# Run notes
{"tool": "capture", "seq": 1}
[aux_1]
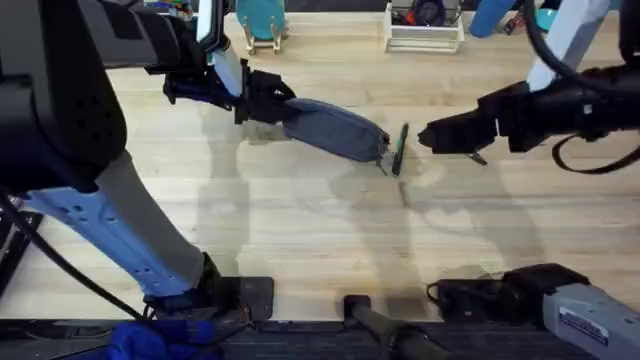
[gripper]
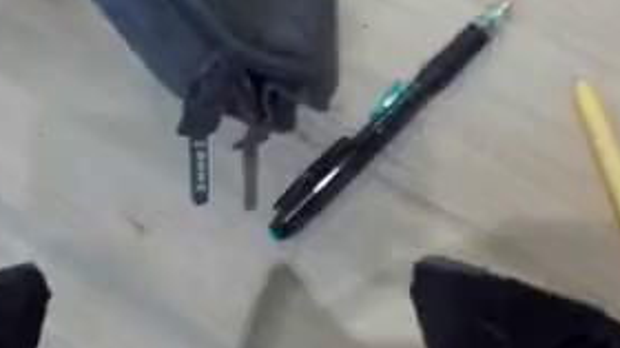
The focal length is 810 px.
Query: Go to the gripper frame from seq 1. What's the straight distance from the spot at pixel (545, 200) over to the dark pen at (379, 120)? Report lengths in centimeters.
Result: 7.9 centimetres
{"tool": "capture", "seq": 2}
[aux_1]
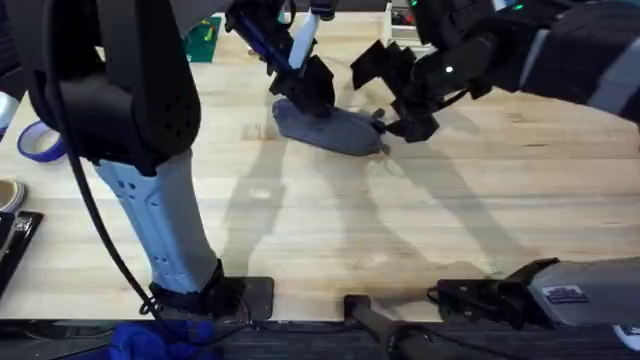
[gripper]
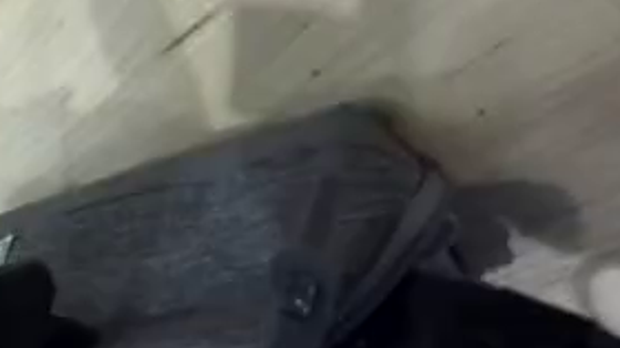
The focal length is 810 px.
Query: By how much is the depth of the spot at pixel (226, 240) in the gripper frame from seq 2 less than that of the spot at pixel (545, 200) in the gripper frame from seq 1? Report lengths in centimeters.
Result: 12.2 centimetres
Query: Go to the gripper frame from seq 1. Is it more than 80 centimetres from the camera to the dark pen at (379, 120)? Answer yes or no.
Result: No
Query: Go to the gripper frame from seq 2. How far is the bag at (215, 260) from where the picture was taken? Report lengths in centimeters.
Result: 23.6 centimetres
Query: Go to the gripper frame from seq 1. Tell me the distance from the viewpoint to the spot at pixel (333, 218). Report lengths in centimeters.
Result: 37.7 centimetres
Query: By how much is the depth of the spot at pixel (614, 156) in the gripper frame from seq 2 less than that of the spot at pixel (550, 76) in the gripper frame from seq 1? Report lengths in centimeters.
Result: 12.3 centimetres
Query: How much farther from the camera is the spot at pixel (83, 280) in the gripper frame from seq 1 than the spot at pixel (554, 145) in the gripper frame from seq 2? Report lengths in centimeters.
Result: 15.2 centimetres
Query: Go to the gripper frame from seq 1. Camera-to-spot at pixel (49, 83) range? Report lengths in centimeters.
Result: 40.6 centimetres
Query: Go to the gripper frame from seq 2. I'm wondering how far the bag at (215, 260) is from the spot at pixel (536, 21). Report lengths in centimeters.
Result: 11.2 centimetres
